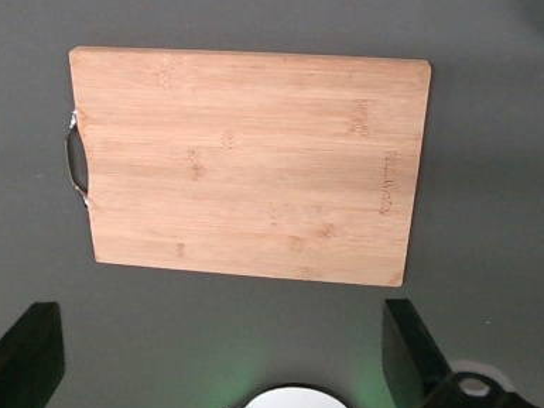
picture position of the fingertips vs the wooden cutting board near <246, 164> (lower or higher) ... lower
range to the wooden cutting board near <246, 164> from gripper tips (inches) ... 14.6
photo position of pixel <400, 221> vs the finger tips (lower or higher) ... higher
